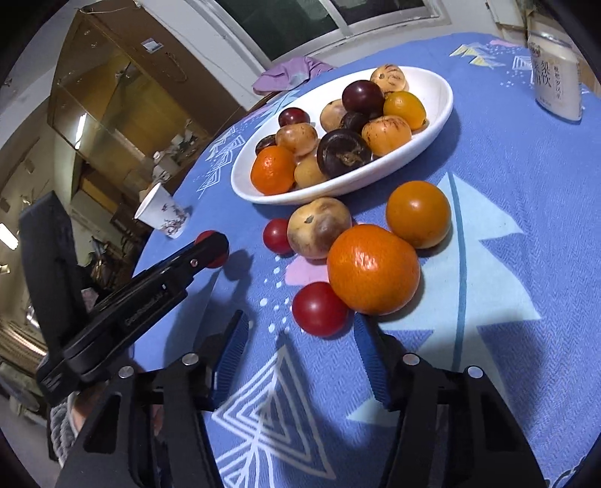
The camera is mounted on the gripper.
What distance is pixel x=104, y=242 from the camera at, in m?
about 3.142m

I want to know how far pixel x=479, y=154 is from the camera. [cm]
about 12.8cm

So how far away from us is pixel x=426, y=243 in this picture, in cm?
about 10.8cm

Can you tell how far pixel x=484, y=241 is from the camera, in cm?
about 10.3cm

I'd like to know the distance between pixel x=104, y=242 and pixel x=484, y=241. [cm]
about 486.4cm

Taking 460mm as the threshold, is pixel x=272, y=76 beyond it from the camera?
yes

